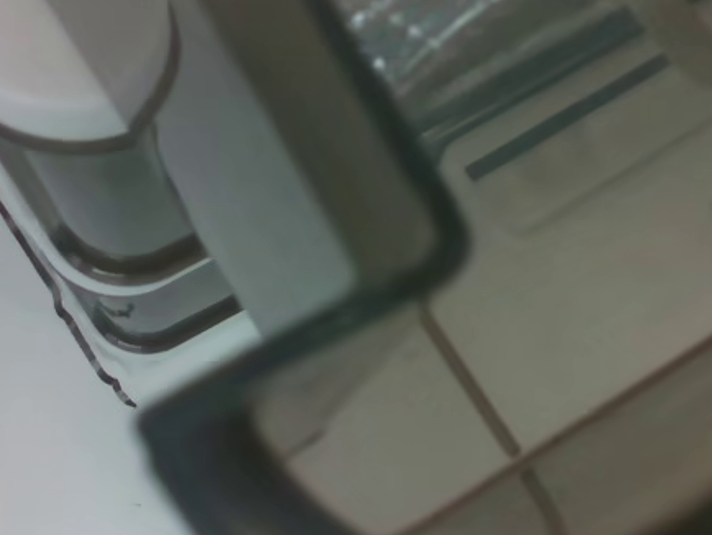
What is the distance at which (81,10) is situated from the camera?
0.130m

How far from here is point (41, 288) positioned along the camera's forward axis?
33.0cm

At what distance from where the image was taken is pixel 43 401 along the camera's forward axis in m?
0.326

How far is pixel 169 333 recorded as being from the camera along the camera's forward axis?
0.981ft

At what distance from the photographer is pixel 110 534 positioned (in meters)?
0.323

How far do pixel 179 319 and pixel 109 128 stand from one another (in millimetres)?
164

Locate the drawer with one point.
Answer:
[345, 184]

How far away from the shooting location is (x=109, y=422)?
0.326m

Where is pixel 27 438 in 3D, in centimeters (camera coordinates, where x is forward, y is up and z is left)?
(32.5, -5.5, 10.5)

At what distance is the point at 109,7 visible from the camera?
0.429ft

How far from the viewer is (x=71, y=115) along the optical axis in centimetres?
13.2

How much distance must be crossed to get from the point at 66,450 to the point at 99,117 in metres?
0.216

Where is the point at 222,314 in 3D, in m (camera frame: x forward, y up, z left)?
(0.307, -0.014, 0.041)
